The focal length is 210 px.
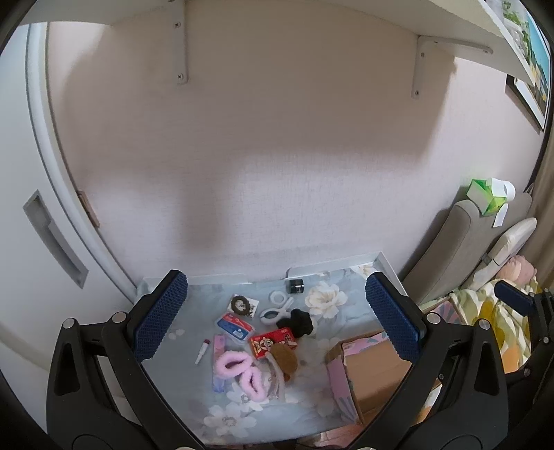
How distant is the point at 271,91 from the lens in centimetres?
24.2

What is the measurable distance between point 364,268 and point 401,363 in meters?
0.274

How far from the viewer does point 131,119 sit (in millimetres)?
227

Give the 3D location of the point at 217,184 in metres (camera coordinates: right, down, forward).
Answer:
(-0.090, -0.050, 0.313)

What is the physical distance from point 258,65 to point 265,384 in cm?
52.1

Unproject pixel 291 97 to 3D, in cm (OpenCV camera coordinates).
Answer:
(1.9, -15.8, 25.0)

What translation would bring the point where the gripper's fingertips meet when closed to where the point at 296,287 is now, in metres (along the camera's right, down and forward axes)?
(0.045, 0.129, 0.345)

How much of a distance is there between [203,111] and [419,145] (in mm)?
383

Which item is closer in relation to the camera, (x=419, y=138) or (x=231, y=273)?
(x=419, y=138)

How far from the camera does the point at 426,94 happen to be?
26.3cm

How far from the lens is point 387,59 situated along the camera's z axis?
226 millimetres

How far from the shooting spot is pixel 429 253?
0.532 meters

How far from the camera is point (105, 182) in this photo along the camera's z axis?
273 millimetres

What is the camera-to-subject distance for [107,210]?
0.306 meters

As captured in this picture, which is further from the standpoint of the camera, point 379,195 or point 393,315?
point 379,195

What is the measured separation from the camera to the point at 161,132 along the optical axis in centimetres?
25.0

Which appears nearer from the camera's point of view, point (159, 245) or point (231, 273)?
point (159, 245)

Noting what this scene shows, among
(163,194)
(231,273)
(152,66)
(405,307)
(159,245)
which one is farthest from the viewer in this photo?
(231,273)

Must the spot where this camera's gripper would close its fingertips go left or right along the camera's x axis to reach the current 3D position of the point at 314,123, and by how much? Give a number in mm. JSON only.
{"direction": "right", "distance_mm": 53}

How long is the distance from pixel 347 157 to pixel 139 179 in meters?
0.337

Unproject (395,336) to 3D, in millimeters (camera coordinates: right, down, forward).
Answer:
(53, 53, 73)

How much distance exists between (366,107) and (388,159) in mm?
113

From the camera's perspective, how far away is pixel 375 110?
0.278 meters

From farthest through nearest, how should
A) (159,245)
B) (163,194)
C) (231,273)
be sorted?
(231,273)
(159,245)
(163,194)

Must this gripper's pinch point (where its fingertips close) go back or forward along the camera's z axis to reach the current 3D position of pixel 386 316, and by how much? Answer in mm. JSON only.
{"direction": "back", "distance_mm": 46}

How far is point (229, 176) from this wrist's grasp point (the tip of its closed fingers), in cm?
21.3
